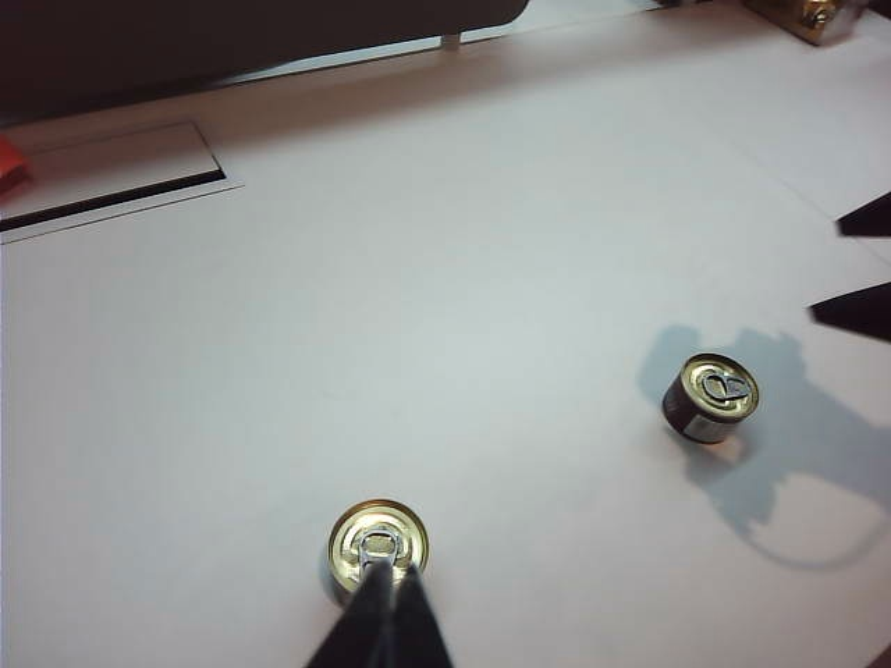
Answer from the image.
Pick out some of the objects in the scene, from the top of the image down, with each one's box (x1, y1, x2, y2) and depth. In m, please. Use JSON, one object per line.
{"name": "black monitor", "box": [0, 0, 528, 125], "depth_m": 0.546}
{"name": "orange object", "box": [0, 136, 26, 193], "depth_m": 0.518}
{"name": "small tin can", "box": [663, 353, 759, 444], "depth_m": 0.435}
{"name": "small tin can", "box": [327, 500, 429, 594], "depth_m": 0.312}

